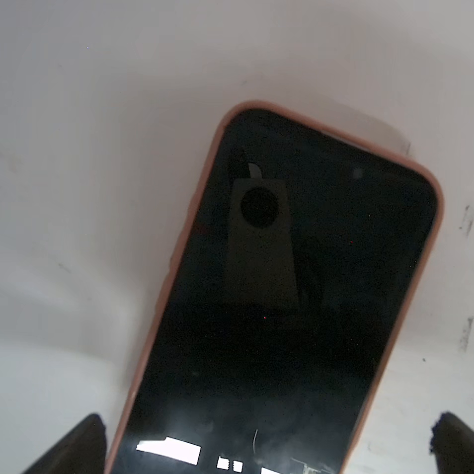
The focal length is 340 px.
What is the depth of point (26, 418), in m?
0.114
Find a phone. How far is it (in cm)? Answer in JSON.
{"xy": [311, 226], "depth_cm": 10.4}
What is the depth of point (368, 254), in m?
0.105
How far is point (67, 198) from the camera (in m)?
0.109
